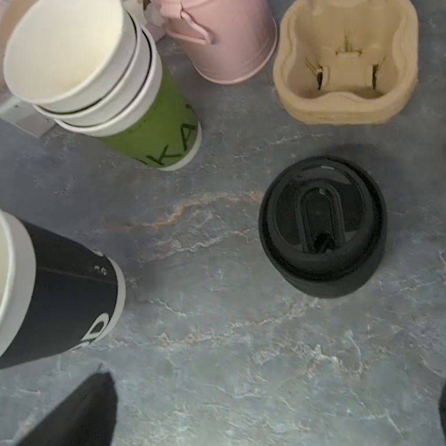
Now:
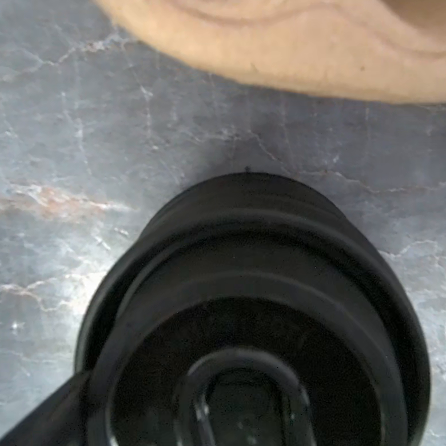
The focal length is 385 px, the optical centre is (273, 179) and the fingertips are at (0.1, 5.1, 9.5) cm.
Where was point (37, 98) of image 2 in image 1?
[256, 161]
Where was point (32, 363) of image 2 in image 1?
[240, 267]
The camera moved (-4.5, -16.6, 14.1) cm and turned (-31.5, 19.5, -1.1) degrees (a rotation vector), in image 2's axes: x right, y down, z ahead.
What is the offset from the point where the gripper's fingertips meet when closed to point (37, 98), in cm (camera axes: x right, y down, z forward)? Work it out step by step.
Match in image 1: (256, 161)
Lens distortion: small
With the camera's turn undone = (256, 161) rotated by (31.5, -19.5, 1.1) degrees = (96, -101)
Shift in y = -101 - 98 = -199 px
Pixels from centre = -101 - 179 = -280 px
Depth = (focal length · move down - pixels from centre · move ahead) / shift = (385 · (-16.6) - (-280) · 14.1) / (-199) = (-6391 - (-3948)) / (-199) = -2443 / (-199) = 12.3 cm
Right of the camera ≈ -7.6 cm
Down from the camera ≈ -2.4 cm
Offset = (right, down, depth) - fingertips = (-7.6, -2.4, 12.3) - (0.1, 5.1, 9.5) = (-7.7, -7.5, 2.8) cm
Between the fingers? no
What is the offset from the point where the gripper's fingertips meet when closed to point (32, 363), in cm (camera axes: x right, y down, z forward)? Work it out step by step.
Match in image 1: (240, 267)
Lens distortion: small
With the camera's turn undone = (240, 267) rotated by (31.5, -19.5, 1.1) degrees = (92, 43)
Shift in y = 43 - 363 = -320 px
Pixels from centre = 43 - 179 = -136 px
Depth = (focal length · move down - pixels from centre · move ahead) / shift = (385 · (-16.6) - (-136) · 14.1) / (-320) = (-6391 - (-1917.6)) / (-320) = -4473.4 / (-320) = 14.0 cm
Right of the camera ≈ -8.8 cm
Down from the camera ≈ 6.3 cm
Offset = (right, down, depth) - fingertips = (-8.8, 6.3, 14.0) - (0.1, 5.1, 9.5) = (-8.9, 1.2, 4.5) cm
Between the fingers? no
